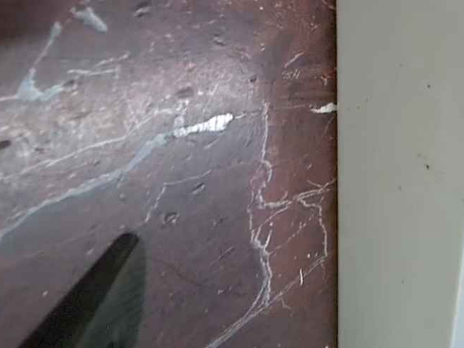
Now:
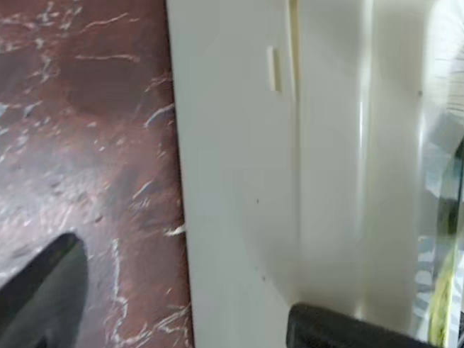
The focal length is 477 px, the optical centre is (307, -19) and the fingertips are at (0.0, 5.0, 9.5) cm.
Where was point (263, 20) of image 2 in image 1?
out of view
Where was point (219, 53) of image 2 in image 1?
out of view
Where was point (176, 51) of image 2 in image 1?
out of view
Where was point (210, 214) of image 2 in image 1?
[362, 94]
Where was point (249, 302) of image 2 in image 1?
[405, 188]
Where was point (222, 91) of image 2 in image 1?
out of view
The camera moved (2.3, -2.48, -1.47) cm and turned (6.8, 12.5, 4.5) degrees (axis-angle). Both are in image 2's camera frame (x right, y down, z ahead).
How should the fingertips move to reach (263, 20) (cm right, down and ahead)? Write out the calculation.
Same point in image 1: out of view, so can't triangulate
Depth ≈ 13.9 cm
Right of the camera = (x − centre x) × depth ÷ focal length = (263 − 307) × 13.9 ÷ 477 = -1.3 cm
Down from the camera = (y − centre y) × depth ÷ focal length = (20 − (-19)) × 13.9 ÷ 477 = 1.1 cm
From the fingertips = (right, down, depth) − fingertips = (-1.3, 1.1, 13.9) − (0.0, 5.0, 9.5) = (-1.3, -3.9, 4.4) cm
Between the fingers? no
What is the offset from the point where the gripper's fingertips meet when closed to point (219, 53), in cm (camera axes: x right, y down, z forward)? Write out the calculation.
Same point in image 1: out of view, so can't triangulate
Depth ≈ 15.5 cm
Right of the camera = (x − centre x) × depth ÷ focal length = (219 − 307) × 15.5 ÷ 477 = -2.9 cm
Down from the camera = (y − centre y) × depth ÷ focal length = (53 − (-19)) × 15.5 ÷ 477 = 2.3 cm
From the fingertips = (right, down, depth) − fingertips = (-2.9, 2.3, 15.5) − (0.0, 5.0, 9.5) = (-2.9, -2.7, 6.0) cm
Between the fingers? no
